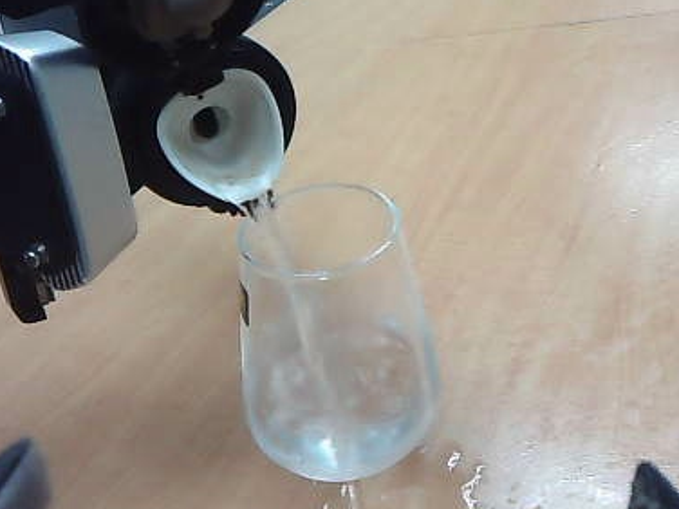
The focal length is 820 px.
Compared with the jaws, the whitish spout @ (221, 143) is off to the left.
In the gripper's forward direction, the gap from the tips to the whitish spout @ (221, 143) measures 18.2cm.
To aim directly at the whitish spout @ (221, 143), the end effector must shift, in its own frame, down.
